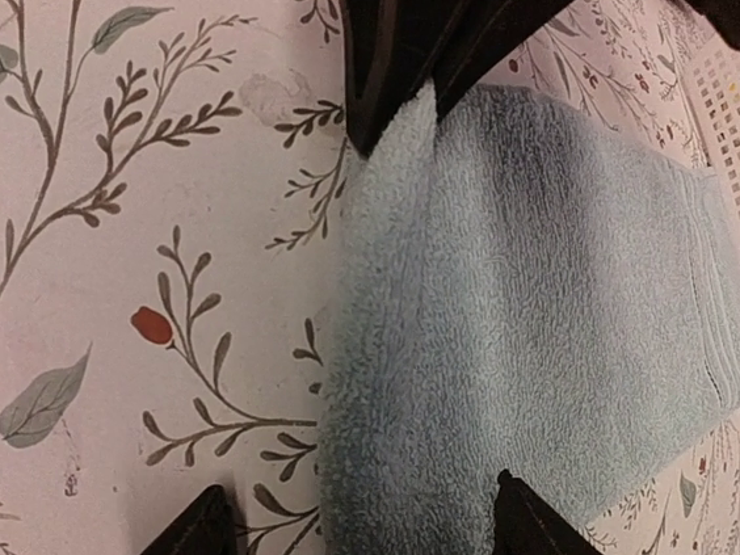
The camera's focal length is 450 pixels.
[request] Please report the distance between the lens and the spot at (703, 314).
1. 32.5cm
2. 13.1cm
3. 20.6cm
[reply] 3
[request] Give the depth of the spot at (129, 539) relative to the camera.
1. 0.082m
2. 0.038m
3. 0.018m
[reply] 1
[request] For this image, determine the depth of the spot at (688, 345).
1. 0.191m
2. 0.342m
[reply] 1
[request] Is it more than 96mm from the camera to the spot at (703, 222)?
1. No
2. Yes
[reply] 2
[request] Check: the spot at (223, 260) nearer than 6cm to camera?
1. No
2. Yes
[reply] 1
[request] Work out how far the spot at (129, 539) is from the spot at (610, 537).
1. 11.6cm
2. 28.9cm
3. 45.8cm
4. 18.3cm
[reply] 4
